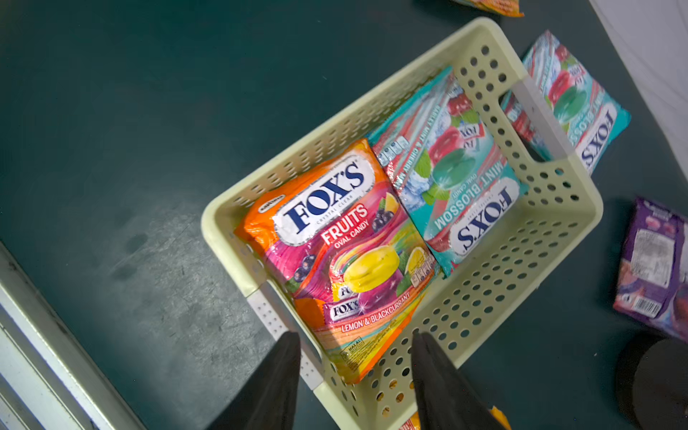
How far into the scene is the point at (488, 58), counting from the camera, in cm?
Around 21.0 cm

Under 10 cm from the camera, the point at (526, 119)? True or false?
False

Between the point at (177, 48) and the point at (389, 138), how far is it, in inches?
Around 7.1 in

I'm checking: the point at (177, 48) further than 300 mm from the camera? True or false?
False

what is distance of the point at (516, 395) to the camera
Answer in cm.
Around 29.7 cm

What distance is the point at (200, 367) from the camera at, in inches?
Around 7.5 in

